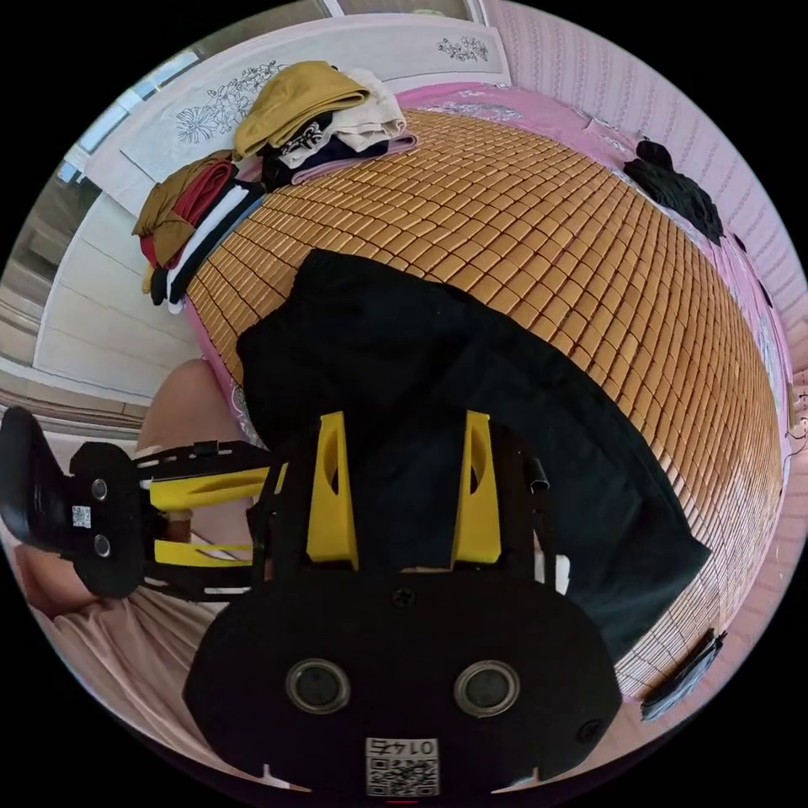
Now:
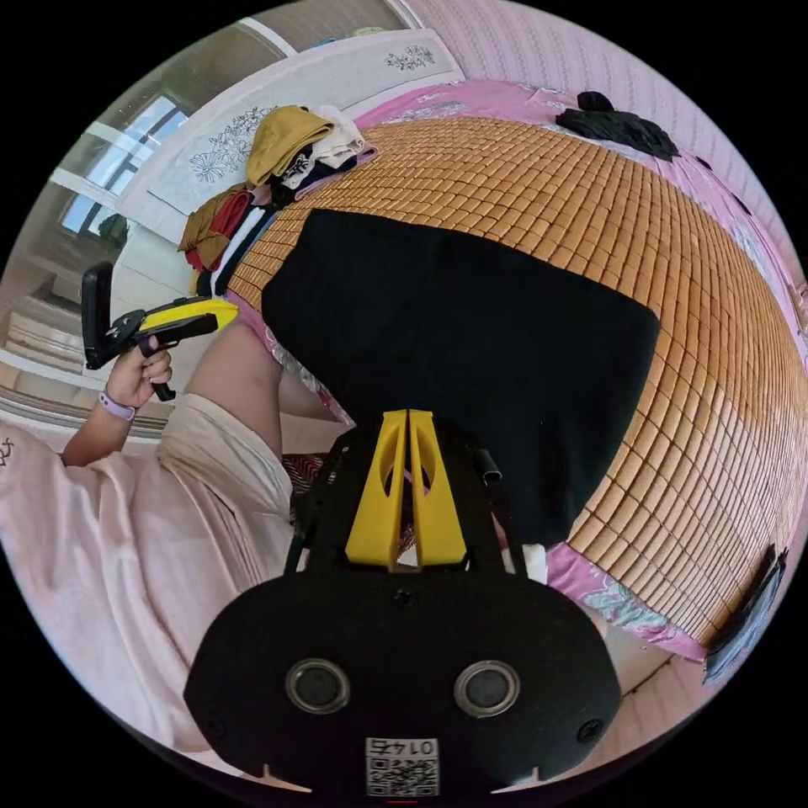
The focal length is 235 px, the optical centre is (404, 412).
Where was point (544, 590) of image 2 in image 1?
on the gripper
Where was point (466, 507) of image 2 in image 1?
on the gripper
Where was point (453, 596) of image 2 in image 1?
on the gripper
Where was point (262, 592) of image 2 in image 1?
on the gripper
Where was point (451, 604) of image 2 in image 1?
on the gripper
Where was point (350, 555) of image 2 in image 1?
on the gripper
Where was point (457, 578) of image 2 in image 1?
on the gripper
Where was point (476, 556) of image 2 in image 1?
on the gripper
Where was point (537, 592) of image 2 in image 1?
on the gripper
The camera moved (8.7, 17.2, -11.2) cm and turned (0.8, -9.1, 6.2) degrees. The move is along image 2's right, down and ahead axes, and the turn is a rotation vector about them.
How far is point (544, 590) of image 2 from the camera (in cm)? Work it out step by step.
In image 1: it moves with the camera, so can't triangulate
Depth by eye ≈ 4.2 cm
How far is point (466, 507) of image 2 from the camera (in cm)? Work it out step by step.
In image 1: it moves with the camera, so can't triangulate
Depth by eye ≈ 7.1 cm
